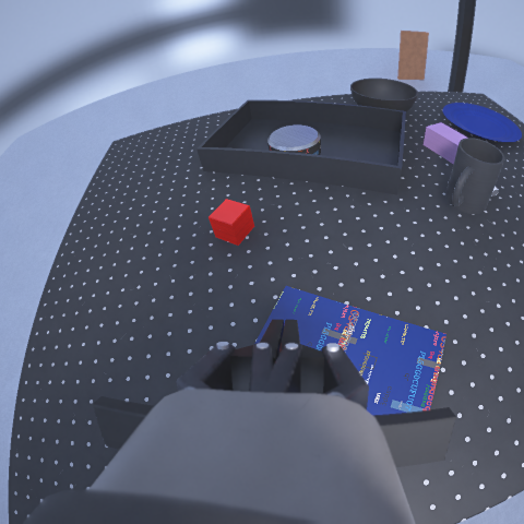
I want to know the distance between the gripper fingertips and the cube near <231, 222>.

My estimate: 0.228 metres.

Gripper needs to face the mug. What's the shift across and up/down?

I'd say 0.231 metres right and 0.124 metres up.

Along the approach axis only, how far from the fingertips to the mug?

0.207 metres.

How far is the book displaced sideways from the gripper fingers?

Around 0.072 metres right.

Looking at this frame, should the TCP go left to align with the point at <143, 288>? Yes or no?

yes

